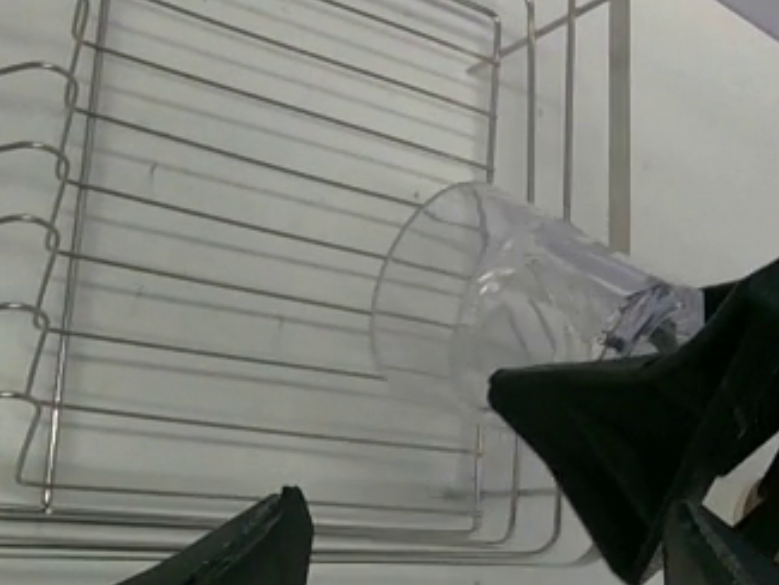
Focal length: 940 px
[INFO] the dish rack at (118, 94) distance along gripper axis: 285 mm
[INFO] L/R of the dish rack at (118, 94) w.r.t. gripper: left
